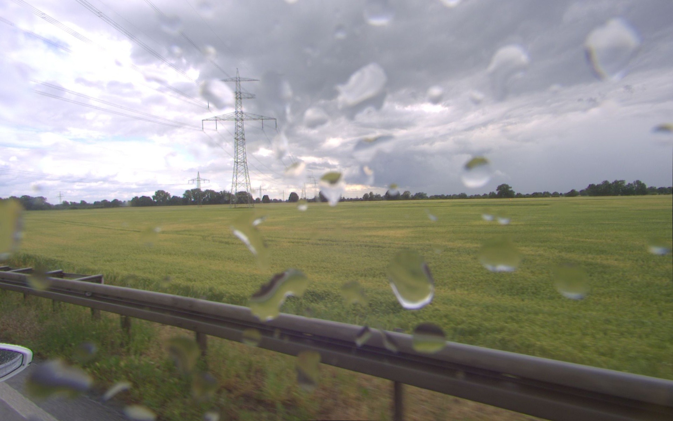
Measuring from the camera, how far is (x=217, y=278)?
11.3 m

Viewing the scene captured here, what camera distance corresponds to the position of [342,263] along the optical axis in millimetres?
14371

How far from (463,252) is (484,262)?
275cm

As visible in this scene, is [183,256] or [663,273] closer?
[663,273]

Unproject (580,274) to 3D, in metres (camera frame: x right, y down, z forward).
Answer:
(8.24, 1.87, 11.63)

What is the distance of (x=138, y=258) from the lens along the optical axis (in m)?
16.2

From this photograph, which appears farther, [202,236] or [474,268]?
[202,236]

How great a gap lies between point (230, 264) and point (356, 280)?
614 centimetres

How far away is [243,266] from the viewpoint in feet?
47.0

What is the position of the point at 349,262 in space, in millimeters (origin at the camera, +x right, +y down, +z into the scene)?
(526, 1852, 14572)

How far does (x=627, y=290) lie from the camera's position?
373 inches

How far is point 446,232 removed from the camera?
2788 cm

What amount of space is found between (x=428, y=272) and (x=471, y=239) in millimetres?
12168

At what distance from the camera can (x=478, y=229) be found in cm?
3025

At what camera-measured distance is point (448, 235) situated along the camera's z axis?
85.1 ft

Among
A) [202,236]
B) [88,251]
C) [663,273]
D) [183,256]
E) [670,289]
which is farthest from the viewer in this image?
[202,236]

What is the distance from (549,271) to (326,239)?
14.3 m

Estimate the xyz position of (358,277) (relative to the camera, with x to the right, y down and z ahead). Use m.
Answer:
(0.73, 1.99, 11.74)

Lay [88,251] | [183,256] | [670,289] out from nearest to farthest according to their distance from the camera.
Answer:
[670,289] < [183,256] < [88,251]

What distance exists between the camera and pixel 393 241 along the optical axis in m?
21.8

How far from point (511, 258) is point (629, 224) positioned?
26255 millimetres

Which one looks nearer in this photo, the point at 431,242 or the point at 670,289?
the point at 670,289

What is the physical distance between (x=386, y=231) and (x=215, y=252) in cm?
1548
